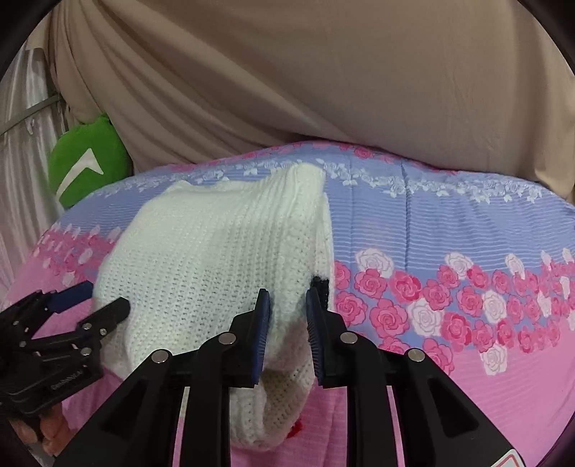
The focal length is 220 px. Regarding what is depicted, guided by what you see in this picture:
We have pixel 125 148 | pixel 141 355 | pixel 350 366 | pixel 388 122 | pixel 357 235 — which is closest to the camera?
pixel 350 366

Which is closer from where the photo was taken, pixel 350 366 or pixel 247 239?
pixel 350 366

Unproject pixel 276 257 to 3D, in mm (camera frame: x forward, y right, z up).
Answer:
(137, -8, -11)

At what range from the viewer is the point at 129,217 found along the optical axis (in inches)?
11.34

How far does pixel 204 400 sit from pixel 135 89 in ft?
1.872

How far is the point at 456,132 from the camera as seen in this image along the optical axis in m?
0.258

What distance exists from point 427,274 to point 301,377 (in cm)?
15.1

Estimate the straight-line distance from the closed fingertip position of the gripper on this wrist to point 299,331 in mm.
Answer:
21

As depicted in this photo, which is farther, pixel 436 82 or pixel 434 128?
pixel 434 128

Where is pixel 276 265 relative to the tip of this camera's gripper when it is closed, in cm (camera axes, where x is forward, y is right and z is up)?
(0.3, -0.8, 2.1)

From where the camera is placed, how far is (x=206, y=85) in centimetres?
31.0

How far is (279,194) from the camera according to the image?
17.7cm

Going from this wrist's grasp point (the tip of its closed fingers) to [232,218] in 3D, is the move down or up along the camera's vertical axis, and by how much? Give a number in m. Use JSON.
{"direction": "up", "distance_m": 0.053}

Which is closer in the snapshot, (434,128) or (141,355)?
(141,355)

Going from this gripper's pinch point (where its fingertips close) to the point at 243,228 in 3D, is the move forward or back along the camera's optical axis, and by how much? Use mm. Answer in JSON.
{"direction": "forward", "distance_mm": 35}

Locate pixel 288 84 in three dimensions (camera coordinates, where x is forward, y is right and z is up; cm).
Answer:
(28.4, 0.0, 23.9)

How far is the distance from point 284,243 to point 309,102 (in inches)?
10.92

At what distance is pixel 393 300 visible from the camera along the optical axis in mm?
169

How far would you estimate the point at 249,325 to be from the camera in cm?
8.8

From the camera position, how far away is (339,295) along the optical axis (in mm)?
182

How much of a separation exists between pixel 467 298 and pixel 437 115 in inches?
10.95

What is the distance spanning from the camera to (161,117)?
381 mm

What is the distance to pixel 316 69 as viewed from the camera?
252mm

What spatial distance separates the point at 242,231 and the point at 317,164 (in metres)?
0.203

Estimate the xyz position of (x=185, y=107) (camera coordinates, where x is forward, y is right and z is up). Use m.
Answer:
(0.357, -0.211, 0.269)

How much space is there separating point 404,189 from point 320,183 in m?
0.155

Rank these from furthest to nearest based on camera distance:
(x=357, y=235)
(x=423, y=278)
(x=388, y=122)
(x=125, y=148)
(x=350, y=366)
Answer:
(x=125, y=148), (x=388, y=122), (x=357, y=235), (x=423, y=278), (x=350, y=366)
